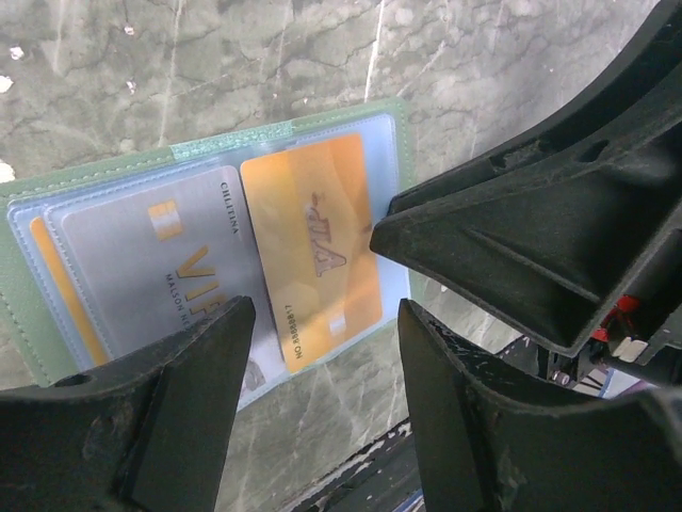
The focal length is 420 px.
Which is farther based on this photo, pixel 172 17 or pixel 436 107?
pixel 436 107

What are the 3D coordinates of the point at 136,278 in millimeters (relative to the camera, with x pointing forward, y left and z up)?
(135, 66, -7)

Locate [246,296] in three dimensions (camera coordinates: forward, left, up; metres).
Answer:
(0.144, 0.032, -0.013)

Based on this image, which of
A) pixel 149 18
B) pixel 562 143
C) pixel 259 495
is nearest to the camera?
pixel 149 18

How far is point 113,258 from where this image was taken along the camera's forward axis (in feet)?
0.43

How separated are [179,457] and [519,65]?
0.24 m

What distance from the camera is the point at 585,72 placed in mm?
266

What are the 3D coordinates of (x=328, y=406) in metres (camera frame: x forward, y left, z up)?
(0.203, 0.005, -0.072)

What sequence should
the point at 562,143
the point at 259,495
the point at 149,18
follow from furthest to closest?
the point at 259,495
the point at 562,143
the point at 149,18

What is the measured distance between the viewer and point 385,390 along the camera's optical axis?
22.5 centimetres

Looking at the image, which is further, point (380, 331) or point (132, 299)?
point (380, 331)

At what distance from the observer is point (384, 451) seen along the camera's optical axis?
0.772 ft

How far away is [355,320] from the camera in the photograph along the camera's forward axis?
194 millimetres

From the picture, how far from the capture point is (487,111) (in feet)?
0.72

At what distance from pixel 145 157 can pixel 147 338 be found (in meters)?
0.06

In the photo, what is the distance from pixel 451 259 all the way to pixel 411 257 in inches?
0.58

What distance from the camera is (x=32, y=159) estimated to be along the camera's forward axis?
11.3 cm

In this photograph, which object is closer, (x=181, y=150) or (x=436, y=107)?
(x=181, y=150)

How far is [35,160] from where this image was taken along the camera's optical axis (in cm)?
11.4

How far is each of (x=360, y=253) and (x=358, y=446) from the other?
0.11 m

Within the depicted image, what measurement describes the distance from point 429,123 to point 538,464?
0.561 ft

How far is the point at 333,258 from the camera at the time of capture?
17.7cm

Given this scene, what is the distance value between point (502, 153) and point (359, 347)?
0.11 meters
